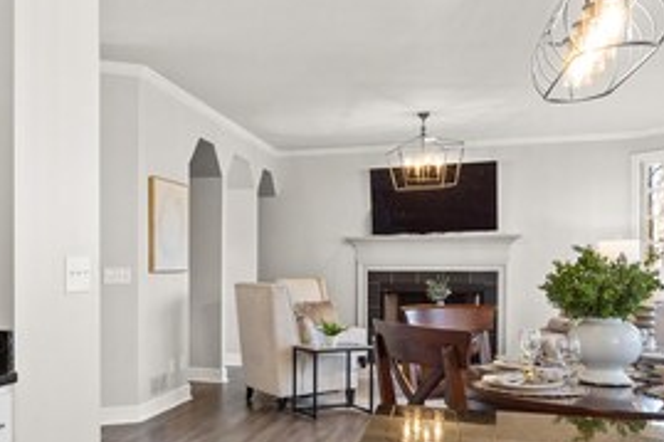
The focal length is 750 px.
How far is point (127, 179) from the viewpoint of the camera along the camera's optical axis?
17.7 feet

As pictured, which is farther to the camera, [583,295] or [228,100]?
[228,100]

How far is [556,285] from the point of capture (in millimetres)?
2601

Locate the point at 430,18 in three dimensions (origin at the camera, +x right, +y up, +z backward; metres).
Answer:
(0.54, 1.20, -4.79)

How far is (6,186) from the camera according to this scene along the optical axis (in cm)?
197

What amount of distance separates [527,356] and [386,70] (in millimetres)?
3502

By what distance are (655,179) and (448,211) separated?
2111 mm

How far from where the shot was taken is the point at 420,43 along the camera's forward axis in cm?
530

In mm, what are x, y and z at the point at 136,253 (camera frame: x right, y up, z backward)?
(-1455, -238, -5413)

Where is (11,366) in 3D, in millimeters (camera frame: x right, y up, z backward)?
(-889, -405, -1940)

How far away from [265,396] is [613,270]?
421 cm

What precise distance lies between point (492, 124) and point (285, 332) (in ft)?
11.9

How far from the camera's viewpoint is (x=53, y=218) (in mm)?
2178

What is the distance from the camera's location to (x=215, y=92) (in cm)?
642

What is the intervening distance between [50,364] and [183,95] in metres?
4.48

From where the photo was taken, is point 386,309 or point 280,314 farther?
point 386,309

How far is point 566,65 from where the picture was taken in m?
3.12

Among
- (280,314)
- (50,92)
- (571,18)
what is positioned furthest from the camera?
(280,314)

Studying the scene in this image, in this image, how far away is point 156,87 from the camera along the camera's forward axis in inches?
228

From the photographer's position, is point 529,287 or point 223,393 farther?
point 529,287

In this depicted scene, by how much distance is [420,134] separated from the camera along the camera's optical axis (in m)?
8.58

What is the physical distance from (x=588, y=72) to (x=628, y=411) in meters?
1.41

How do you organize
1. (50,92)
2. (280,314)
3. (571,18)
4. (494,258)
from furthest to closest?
(494,258) > (280,314) > (571,18) > (50,92)
